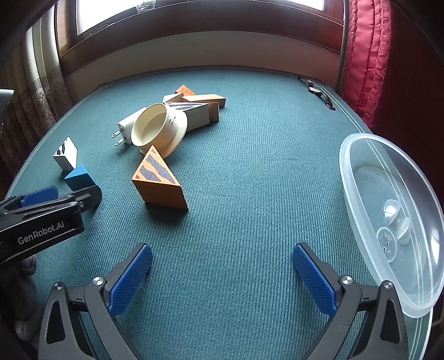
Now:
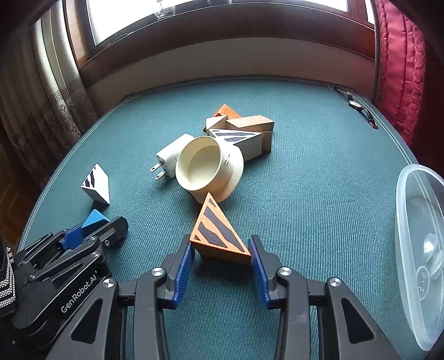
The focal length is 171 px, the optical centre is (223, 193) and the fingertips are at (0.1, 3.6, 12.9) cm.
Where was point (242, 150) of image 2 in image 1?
[188, 116]
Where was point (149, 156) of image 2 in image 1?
[113, 130]
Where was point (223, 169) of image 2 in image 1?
[168, 127]
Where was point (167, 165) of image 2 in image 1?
[126, 132]
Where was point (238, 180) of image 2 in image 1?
[181, 138]
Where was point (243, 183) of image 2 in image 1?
[189, 144]
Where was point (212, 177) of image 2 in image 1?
[157, 133]
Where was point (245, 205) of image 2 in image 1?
[188, 160]
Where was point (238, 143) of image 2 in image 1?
[186, 111]
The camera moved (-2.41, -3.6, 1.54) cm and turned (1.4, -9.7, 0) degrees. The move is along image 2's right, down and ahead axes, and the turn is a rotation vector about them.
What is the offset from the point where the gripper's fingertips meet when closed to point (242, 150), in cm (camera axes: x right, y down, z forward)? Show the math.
Same point in image 1: (188, 116)
Lens distortion: too large to triangulate
Estimated depth ≈ 16.0 cm
Right of the camera ≈ 1.8 cm
Down from the camera ≈ -4.2 cm
Offset = (right, down, depth) - fingertips = (1.8, -4.2, 16.0) - (0.1, 3.6, 12.9) = (1.7, -7.8, 3.1) cm
Between the fingers? no
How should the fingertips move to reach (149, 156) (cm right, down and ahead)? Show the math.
Same point in image 1: (113, 130)
Lens distortion: too large to triangulate
Estimated depth ≈ 20.4 cm
Right of the camera ≈ -9.6 cm
Down from the camera ≈ -4.9 cm
Offset = (right, down, depth) - fingertips = (-9.6, -4.9, 20.4) - (0.1, 3.6, 12.9) = (-9.7, -8.5, 7.5) cm
Between the fingers? no
